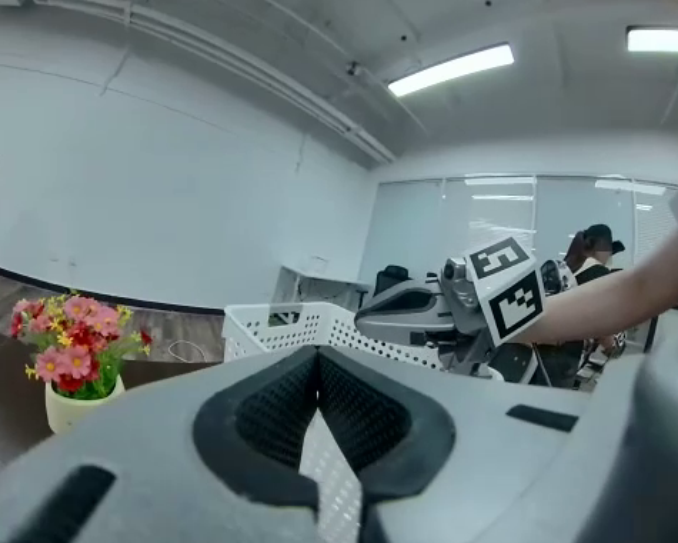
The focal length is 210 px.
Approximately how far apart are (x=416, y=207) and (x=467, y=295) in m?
2.898

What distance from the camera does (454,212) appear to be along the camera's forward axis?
2418 millimetres

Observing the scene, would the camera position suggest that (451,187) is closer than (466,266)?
No

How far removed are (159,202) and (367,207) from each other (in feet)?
9.637

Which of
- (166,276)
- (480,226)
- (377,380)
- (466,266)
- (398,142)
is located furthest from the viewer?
(398,142)

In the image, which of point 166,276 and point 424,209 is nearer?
point 166,276

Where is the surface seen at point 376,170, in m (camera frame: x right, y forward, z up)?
(0.649, 3.328, 1.657)

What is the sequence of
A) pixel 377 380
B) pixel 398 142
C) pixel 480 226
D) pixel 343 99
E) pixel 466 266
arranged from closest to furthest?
pixel 377 380 < pixel 466 266 < pixel 480 226 < pixel 343 99 < pixel 398 142

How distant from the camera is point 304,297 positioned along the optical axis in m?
2.911

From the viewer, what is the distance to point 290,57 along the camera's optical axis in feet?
6.111

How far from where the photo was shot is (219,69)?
1598 millimetres

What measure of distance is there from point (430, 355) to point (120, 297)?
2661 millimetres

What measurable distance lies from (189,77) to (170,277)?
2.265m

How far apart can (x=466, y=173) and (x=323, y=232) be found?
2.025 metres

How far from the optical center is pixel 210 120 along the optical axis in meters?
1.738

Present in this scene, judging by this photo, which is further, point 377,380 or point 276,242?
point 276,242

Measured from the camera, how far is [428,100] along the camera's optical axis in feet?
8.035

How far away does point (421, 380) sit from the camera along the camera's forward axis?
0.073 metres

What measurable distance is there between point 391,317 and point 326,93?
321.9 centimetres

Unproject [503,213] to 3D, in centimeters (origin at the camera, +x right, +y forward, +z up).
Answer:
(180.0, 202.3, 56.8)

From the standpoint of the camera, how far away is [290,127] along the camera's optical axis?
2.370m

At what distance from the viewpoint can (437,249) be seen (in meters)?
2.551

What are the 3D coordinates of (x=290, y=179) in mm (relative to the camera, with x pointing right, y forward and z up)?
(-609, 2527, 1175)
